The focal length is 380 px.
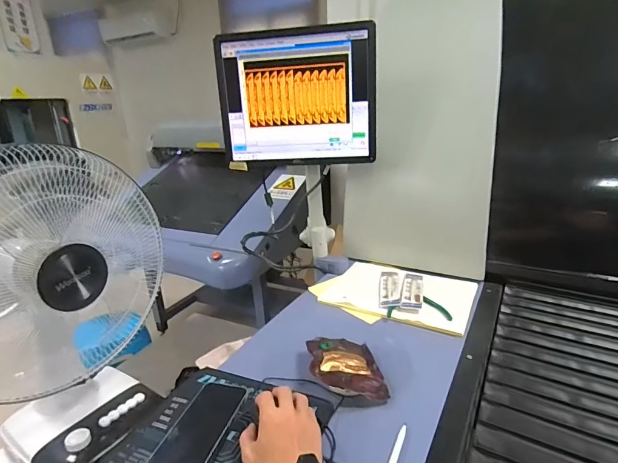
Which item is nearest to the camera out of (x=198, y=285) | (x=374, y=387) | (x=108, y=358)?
(x=374, y=387)

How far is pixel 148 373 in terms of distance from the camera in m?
1.043

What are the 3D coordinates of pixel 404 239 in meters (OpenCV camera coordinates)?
(0.254, 0.022, 1.008)

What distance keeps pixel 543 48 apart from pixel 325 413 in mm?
866

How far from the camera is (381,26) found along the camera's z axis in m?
1.650

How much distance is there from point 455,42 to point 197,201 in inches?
51.96

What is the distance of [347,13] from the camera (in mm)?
1654

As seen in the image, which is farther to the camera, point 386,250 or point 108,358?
point 386,250

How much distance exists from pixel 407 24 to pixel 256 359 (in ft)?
3.227

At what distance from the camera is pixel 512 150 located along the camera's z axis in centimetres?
91.9

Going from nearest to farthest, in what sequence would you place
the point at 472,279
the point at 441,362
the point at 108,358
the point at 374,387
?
the point at 374,387 < the point at 441,362 < the point at 108,358 < the point at 472,279

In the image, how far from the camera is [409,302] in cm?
79.2

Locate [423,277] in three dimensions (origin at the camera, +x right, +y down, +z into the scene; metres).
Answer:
(0.279, 0.112, 0.922)

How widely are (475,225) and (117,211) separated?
0.821 meters

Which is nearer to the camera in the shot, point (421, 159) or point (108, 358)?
point (108, 358)

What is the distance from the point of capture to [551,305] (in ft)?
2.724

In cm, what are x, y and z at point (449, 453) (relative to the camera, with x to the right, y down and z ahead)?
(18.0, 28.4, 48.4)

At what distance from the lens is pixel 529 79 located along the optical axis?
852 millimetres

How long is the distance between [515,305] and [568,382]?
9.07 inches

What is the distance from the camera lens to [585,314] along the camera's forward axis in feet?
2.572

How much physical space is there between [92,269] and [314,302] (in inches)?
17.70

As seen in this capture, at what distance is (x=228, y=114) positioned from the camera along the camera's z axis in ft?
2.991

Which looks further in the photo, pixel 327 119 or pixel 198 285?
pixel 198 285
